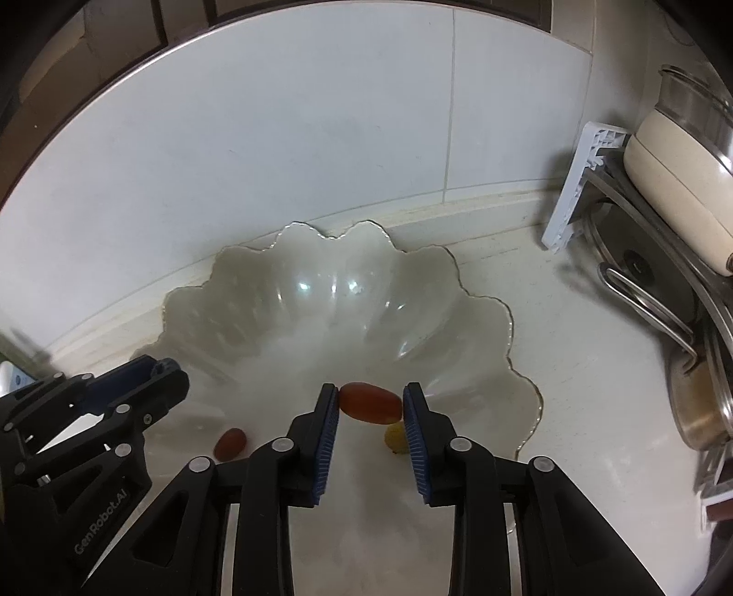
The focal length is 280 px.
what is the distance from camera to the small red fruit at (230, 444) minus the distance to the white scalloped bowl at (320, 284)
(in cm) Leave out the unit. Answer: -6
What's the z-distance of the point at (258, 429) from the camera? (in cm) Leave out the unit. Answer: 19
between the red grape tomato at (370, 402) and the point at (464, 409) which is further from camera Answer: point at (464, 409)
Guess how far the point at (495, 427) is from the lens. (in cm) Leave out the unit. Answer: 15
